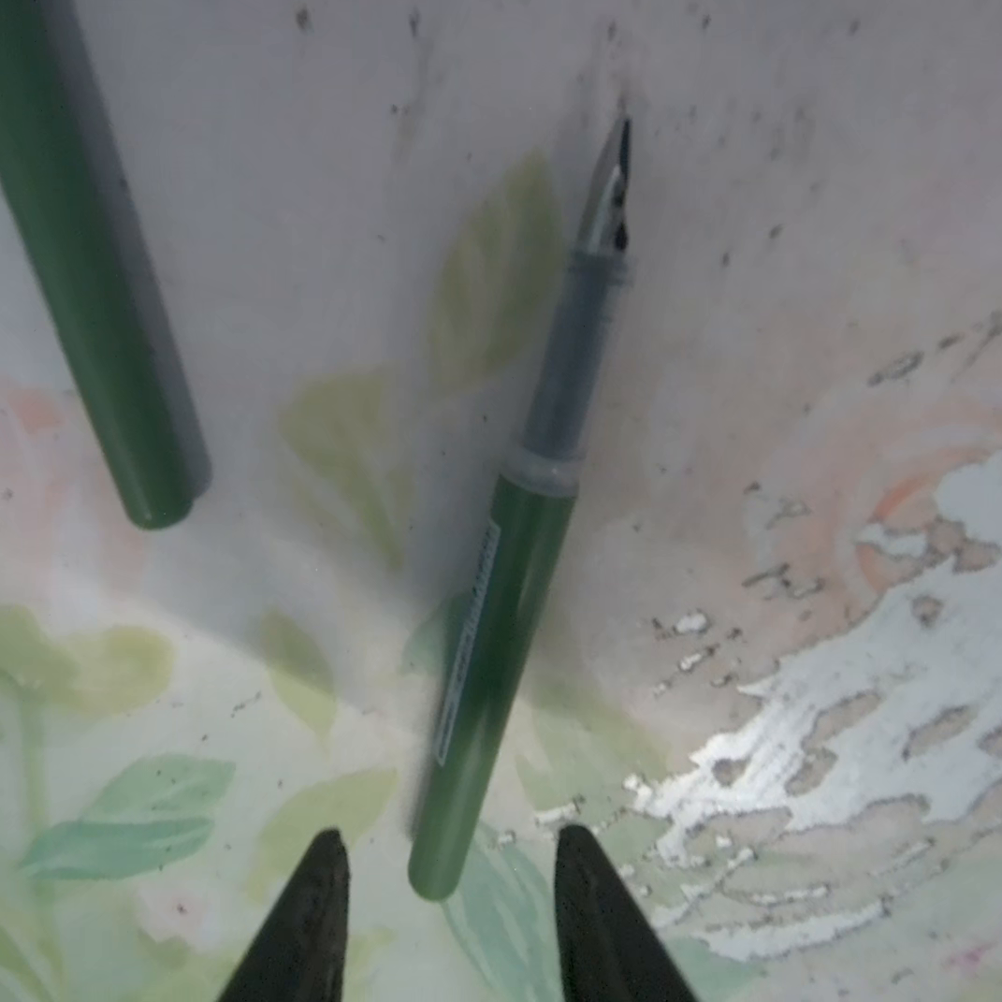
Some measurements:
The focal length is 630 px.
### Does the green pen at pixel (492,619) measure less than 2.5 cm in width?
yes

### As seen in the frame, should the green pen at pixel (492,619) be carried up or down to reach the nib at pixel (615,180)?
up

